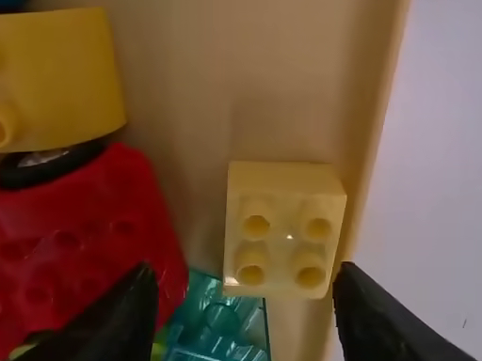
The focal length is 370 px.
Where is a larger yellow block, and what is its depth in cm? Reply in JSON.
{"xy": [25, 81], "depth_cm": 8.3}
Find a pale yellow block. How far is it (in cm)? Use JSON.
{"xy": [285, 207], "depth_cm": 10.2}
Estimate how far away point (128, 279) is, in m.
0.08
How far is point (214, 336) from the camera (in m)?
0.12
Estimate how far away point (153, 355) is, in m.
0.11
